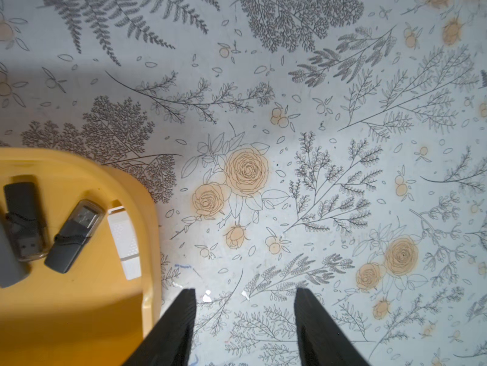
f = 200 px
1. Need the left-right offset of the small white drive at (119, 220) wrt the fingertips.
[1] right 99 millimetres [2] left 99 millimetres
[2]
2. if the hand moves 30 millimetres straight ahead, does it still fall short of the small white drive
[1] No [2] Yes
[2]
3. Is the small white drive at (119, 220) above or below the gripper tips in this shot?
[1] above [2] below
[1]
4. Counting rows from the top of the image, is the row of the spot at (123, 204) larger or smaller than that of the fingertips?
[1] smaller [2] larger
[1]
